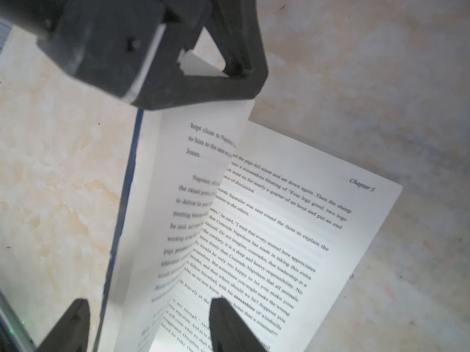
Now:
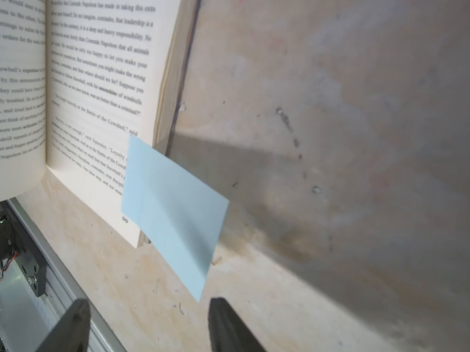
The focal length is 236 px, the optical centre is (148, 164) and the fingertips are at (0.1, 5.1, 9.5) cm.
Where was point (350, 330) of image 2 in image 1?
out of view
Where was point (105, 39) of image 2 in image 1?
[253, 267]
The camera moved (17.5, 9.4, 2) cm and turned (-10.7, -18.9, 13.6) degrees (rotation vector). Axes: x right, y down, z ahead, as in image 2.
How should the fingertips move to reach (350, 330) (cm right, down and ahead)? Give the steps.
Same point in image 1: out of view, so can't triangulate
Depth by eye ≈ 9.2 cm
Right of the camera ≈ 7.9 cm
Down from the camera ≈ 6.0 cm
Offset = (right, down, depth) − fingertips = (7.9, 6.0, 9.2) − (0.1, 5.1, 9.5) = (7.8, 0.9, -0.3) cm
Is that point where the fingertips would close? no
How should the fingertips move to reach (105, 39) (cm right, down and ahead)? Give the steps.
Same point in image 1: (253, 267)
Lens distortion: small
With the camera's turn undone = (253, 267) rotated by (10.7, 18.9, -13.6) degrees = (378, 195)
Disparity in x = 378 − 105 = 273 px
Pixels from centre = 378 − 148 = 230 px
Depth = (focal length × move right − pixels from centre × move ahead) ÷ disparity = (236 × 17.5 − 230 × 2) ÷ 273 = (4130 − 460) ÷ 273 = 3670 ÷ 273 = 13.4 cm
Right of the camera ≈ -2.5 cm
Down from the camera ≈ -6.6 cm
Offset = (right, down, depth) − fingertips = (-2.5, -6.6, 13.4) − (0.1, 5.1, 9.5) = (-2.6, -11.7, 3.9) cm
Is that point where the fingertips would close? no
